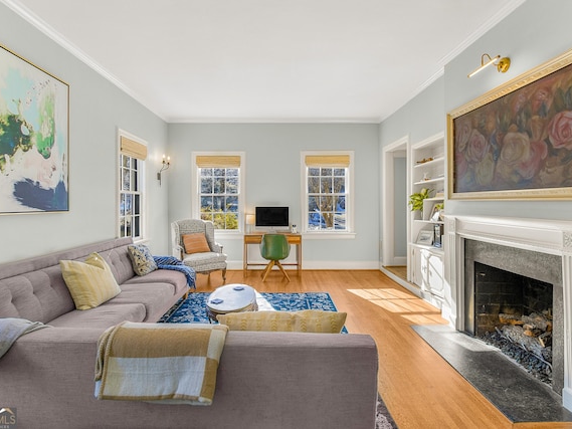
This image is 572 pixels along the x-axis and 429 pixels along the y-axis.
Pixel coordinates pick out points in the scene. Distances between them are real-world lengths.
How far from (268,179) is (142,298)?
3.73m

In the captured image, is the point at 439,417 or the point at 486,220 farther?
the point at 486,220

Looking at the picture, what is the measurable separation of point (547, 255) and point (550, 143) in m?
0.76

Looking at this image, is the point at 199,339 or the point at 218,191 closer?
the point at 199,339

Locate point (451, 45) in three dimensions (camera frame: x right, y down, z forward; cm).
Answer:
(164, -168, 337)

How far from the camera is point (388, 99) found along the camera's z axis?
16.7 feet

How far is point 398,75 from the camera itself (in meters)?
4.14

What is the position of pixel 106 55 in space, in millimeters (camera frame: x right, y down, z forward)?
(-1895, -1671, 3438)

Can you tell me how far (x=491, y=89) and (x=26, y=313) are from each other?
3.94 metres

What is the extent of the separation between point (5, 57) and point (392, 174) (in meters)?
5.42

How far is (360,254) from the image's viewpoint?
20.7ft

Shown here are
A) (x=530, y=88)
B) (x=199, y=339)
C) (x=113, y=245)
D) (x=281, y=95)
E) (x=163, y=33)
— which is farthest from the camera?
(x=281, y=95)

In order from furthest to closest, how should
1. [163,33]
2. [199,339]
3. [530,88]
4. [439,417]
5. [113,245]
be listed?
1. [113,245]
2. [163,33]
3. [530,88]
4. [439,417]
5. [199,339]

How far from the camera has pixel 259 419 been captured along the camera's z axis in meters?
1.21

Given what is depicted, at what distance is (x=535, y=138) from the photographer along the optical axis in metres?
2.43

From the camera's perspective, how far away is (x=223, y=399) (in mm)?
1204

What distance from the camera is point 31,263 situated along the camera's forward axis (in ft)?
7.93

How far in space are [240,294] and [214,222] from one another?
11.0 feet

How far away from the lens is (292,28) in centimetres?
295

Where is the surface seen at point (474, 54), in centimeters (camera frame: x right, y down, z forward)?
(177, -150, 319)

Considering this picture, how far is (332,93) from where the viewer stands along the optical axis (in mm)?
4741

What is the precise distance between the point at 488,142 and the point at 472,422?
2.17 m
